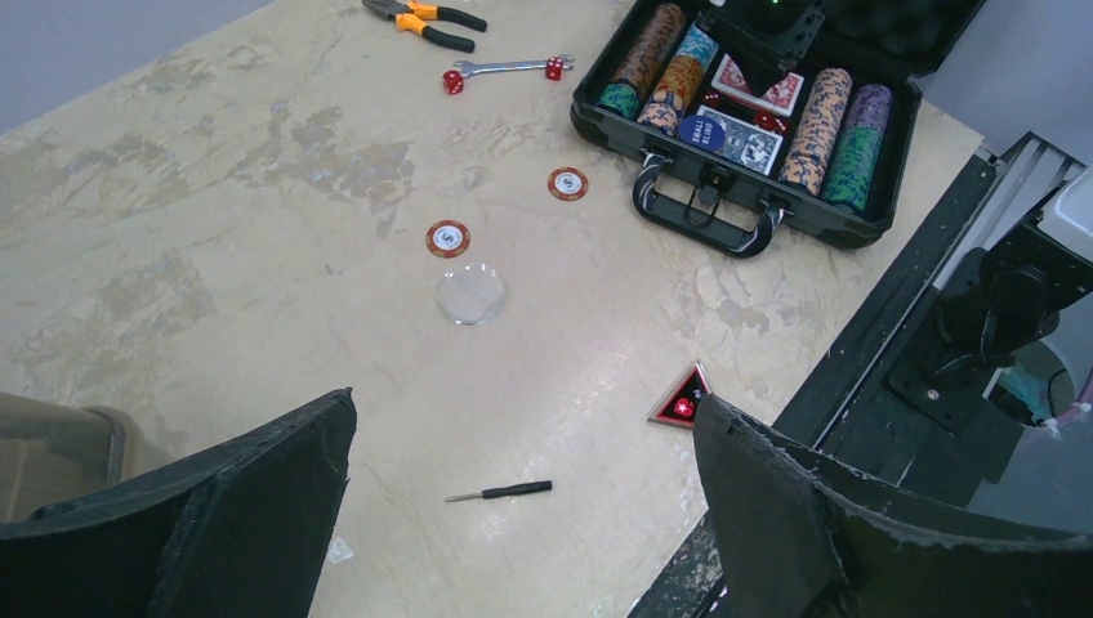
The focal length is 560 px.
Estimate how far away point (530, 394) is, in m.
0.453
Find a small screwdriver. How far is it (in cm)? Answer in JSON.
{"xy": [544, 486], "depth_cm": 41.9}
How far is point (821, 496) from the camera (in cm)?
8.1
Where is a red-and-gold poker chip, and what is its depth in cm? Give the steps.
Pixel: (449, 234)
Edges: (427, 239), (469, 239)
Apparent span = 469 - 427 = 42 px
Physical span ≈ 3.9 cm
Distance = focal length * physical span / apparent span = 560 * 3.9 / 42 = 52.0 cm
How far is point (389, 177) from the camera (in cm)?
53.6
